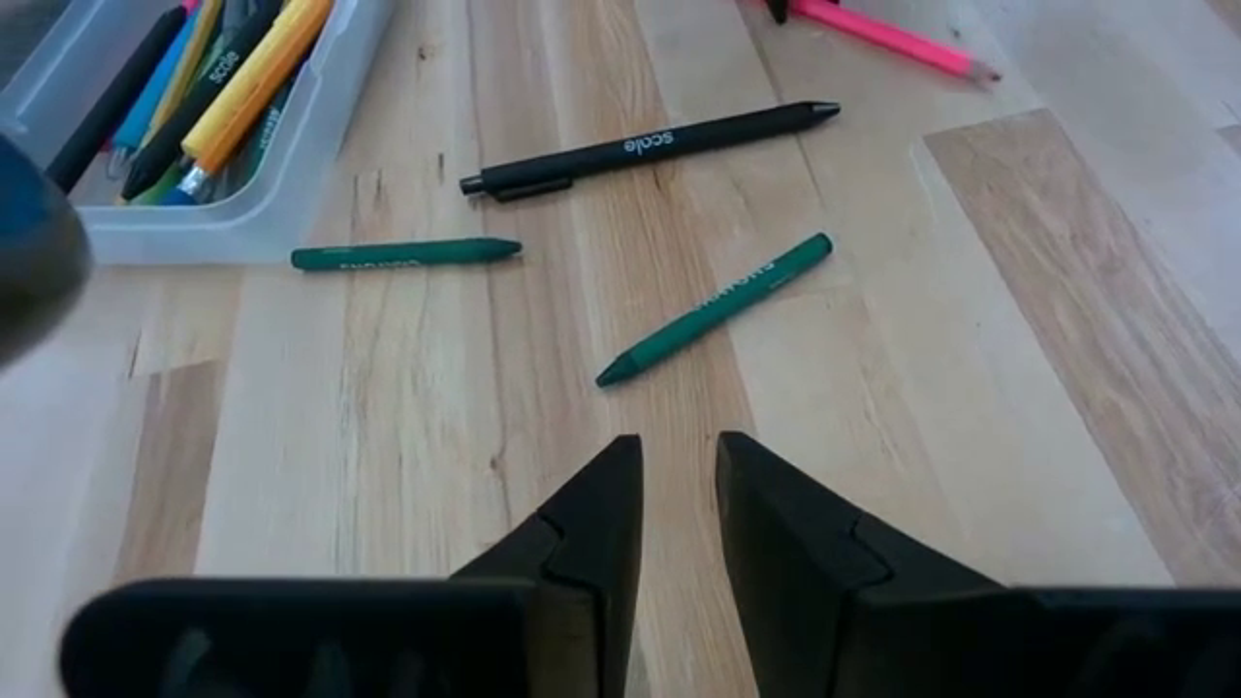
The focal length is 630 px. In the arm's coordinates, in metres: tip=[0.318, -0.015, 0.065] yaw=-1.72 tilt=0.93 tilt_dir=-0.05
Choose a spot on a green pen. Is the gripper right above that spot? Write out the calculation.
Green pen: at (757, 287)
Spot straight below the gripper: (701, 566)
Gap right in the image ≈ 0.024 m
Gap up in the image ≈ 0.083 m
Image right, in the arm's axes = (cos(yaw), sin(yaw)) = (cos(-1.72), sin(-1.72)) = (-0.149, -0.989)
Image up, in the arm's axes = (-sin(yaw), cos(yaw)) = (0.989, -0.149)
Move = gap right · image right + gap up · image up = 0.024 · (-0.149, -0.989) + 0.083 · (0.989, -0.149) = (0.079, -0.036) m
Goal = tip + move = (0.318, -0.015) + (0.079, -0.036) = (0.397, -0.051) m
Length of the move = √(0.079² + (-0.036)²) = 0.087 m
Lined up (within 0.02 m)? 0.087 ≥ 0.02, so no
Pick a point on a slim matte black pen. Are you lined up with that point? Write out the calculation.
Slim matte black pen: at (113, 105)
Spot straight below the gripper: (701, 566)
Gap right in the image ≈ -0.242 m
Gap up in the image ≈ 0.197 m
Image right, in the arm's axes = (cos(yaw), sin(yaw)) = (cos(-1.72), sin(-1.72)) = (-0.149, -0.989)
Image up, in the arm's axes = (-sin(yaw), cos(yaw)) = (0.989, -0.149)
Move = gap right · image right + gap up · image up = -0.242 · (-0.149, -0.989) + 0.197 · (0.989, -0.149) = (0.231, 0.210) m
Goal = tip + move = (0.318, -0.015) + (0.231, 0.210) = (0.549, 0.195) m
Length of the move = √(0.231² + 0.210²) = 0.312 m
Lined up (within 0.02 m)? 0.312 ≥ 0.02, so no
